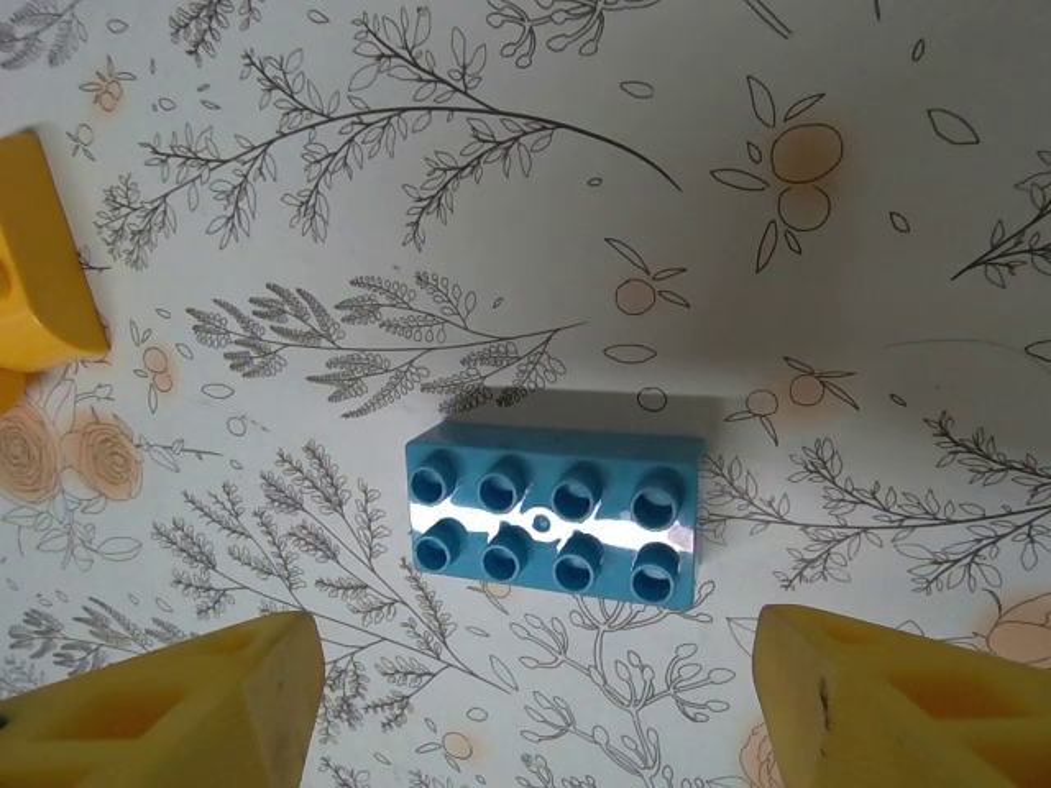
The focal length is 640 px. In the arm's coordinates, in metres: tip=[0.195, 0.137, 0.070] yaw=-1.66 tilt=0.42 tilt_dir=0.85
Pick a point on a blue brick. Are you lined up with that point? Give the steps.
Blue brick: pixel (550, 522)
Where the gripper would land: (602, 529)
Error right in the picture ≈ -0.011 m
Error up in the picture ≈ 0.000 m
Picture right, in the arm's axes = (cos(yaw), sin(yaw)) = (cos(-1.66), sin(-1.66)) = (-0.089, -0.996)
Picture up, in the arm's axes = (-sin(yaw), cos(yaw)) = (0.996, -0.089)
Move = error right × picture right + error up × picture up = -0.011 × (-0.089, -0.996) + 0.000 × (0.996, -0.089) = (0.001, 0.011) m
Target = tip + move = (0.195, 0.137) + (0.001, 0.011) = (0.196, 0.148) m
Distance to move = √(0.001² + 0.011²) = 0.011 m
Lined up (within 0.02 m)? 0.011 < 0.02, so yes
